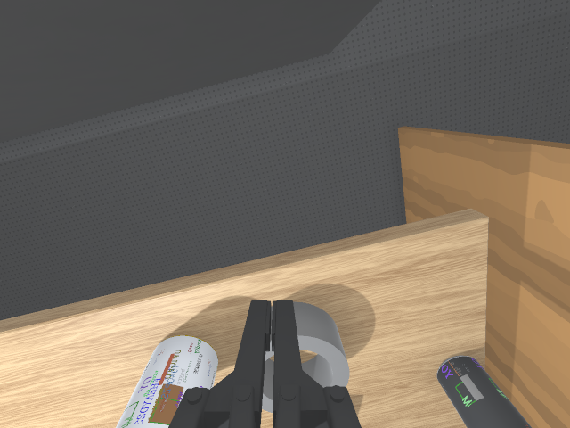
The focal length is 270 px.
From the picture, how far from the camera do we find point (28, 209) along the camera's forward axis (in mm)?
891

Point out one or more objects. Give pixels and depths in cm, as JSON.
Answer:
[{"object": "can", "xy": [169, 381], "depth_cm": 25.0}]

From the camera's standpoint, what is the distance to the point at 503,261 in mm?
529

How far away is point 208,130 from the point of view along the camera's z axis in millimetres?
828

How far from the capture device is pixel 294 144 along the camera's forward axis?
0.852 meters

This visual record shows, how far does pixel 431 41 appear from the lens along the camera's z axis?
76.9cm

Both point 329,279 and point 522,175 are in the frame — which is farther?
point 522,175

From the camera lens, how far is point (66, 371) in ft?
1.044

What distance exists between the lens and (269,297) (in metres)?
0.294

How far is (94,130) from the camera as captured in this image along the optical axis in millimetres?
814

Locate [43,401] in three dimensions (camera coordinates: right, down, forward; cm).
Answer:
(-29.7, 23.0, 33.4)

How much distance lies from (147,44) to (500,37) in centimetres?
94.2

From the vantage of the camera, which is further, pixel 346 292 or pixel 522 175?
pixel 522 175

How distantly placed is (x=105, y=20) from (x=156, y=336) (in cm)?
32.0

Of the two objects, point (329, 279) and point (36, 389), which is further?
point (36, 389)

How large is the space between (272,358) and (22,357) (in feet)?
0.931

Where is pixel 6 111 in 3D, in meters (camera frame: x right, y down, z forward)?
(-0.484, -0.179, 0.473)

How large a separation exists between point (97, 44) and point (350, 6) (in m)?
0.337
